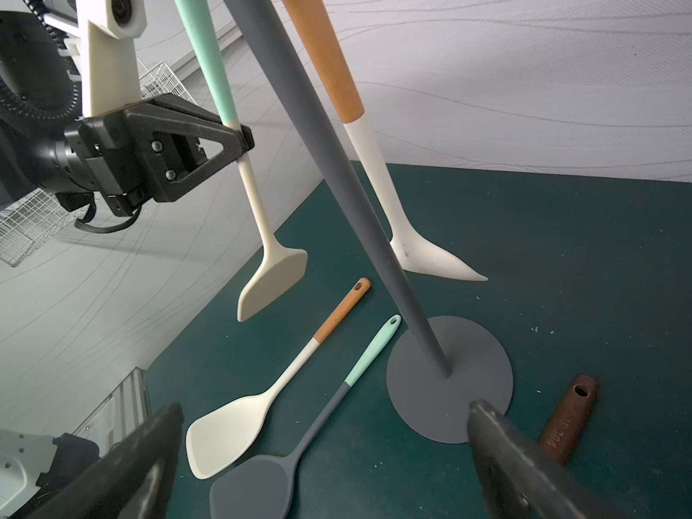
How far must the fingertips go to be at the kitchen utensil rack located at (322, 157)? (in mm) Just the number.
129
